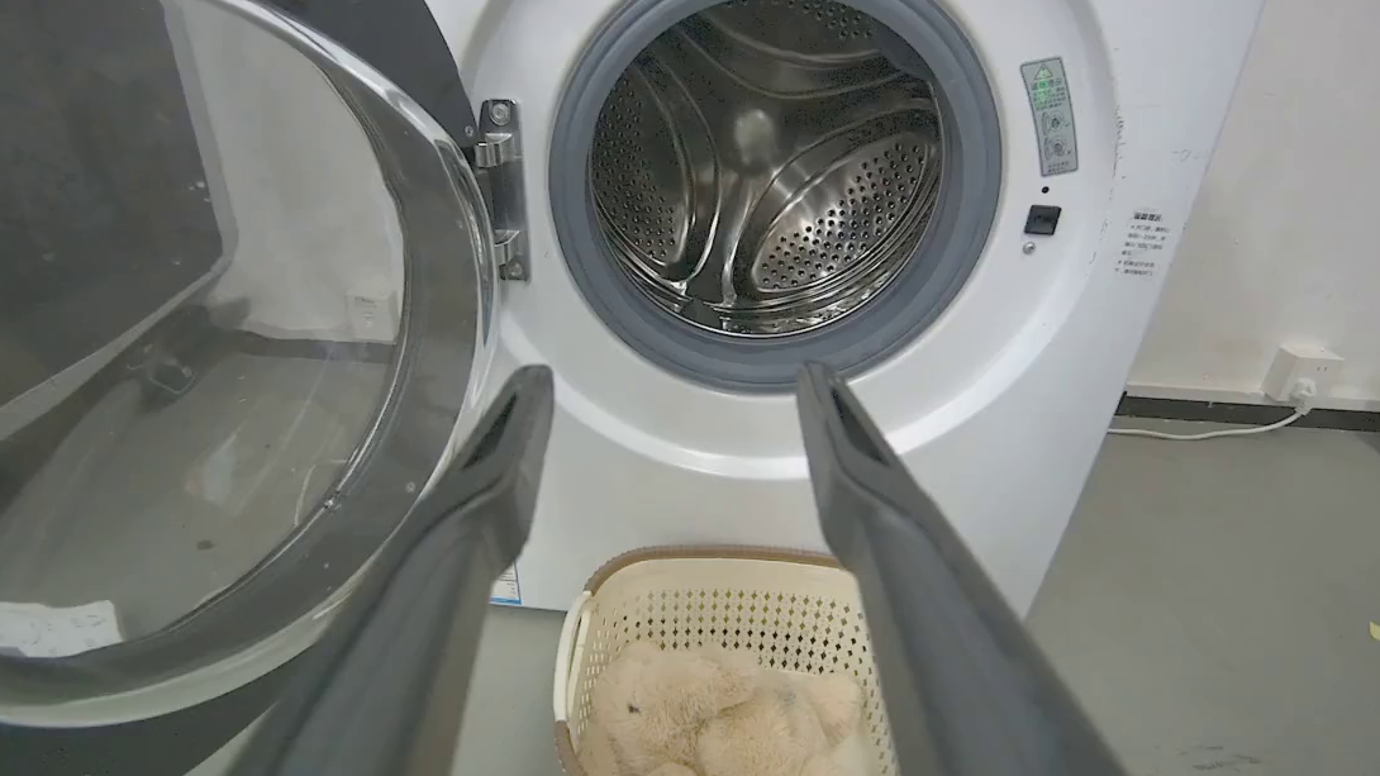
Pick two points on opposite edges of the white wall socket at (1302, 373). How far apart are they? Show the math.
Physical size ≈ 10.8 cm
Edges: (1288, 404), (1316, 345)
Size in pixels = √((1316 - 1288)² + (404 - 345)²) = 65 px
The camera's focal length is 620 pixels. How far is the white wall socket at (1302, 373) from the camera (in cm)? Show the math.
Depth = focal length · physical size / size in pixels = 620 · 10.8 / 65 = 103.0 cm
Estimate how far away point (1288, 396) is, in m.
1.030
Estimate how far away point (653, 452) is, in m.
0.563
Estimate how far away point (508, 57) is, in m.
0.442
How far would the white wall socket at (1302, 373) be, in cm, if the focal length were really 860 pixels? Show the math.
Depth = focal length · physical size / size in pixels = 860 · 10.8 / 65 = 142.9 cm
